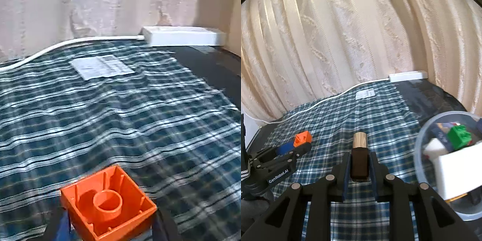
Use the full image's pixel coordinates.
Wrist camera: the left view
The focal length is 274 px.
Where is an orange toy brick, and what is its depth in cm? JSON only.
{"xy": [107, 209], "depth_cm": 12.1}
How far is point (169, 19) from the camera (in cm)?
50.4
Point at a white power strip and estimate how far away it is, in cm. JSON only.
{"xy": [183, 36], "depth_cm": 49.5}
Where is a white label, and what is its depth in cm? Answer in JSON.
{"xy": [101, 68], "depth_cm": 40.5}
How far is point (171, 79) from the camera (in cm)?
38.5
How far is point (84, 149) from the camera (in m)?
0.261
